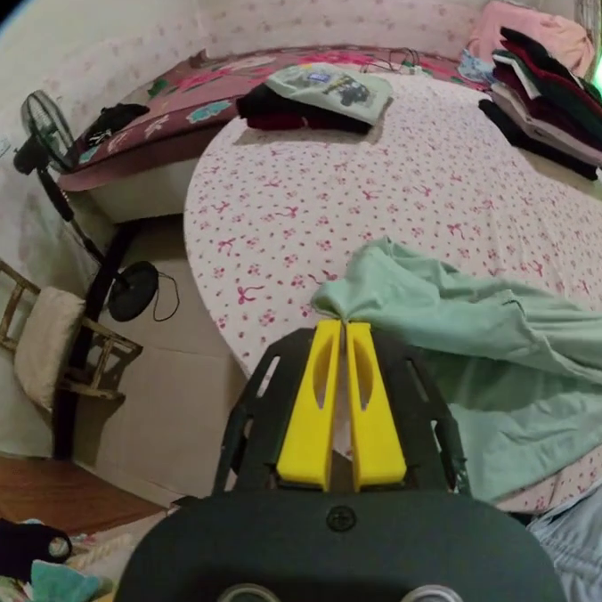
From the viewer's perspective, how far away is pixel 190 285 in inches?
55.24

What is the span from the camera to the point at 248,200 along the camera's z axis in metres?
0.394

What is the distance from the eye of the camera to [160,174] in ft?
3.604

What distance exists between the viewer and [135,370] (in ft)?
4.050

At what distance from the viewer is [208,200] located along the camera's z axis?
1.352ft

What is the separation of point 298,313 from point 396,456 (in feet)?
0.761

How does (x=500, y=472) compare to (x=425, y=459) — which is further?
(x=500, y=472)

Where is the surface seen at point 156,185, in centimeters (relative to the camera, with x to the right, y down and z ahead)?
(-79.2, -61.9, 117.5)

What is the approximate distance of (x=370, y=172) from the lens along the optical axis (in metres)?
0.396

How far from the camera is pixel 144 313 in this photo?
1.386 meters

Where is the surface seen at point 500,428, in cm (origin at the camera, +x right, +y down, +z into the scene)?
(19.8, 12.8, 17.7)

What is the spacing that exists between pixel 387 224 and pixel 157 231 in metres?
1.819

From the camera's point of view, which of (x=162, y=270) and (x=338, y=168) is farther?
(x=162, y=270)

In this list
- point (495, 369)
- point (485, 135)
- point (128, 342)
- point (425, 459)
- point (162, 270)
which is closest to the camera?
point (425, 459)

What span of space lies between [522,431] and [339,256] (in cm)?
29.8

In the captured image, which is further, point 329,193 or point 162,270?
point 162,270

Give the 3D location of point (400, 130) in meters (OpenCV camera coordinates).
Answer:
(0.208, -0.396, 0.471)

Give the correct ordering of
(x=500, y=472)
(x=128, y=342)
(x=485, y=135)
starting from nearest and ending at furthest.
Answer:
1. (x=500, y=472)
2. (x=485, y=135)
3. (x=128, y=342)

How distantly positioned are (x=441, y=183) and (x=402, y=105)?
15.43 inches

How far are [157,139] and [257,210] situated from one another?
954 mm

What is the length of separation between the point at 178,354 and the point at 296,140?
1.153m

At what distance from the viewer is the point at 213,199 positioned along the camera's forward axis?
413mm

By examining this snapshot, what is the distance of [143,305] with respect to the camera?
1388 mm
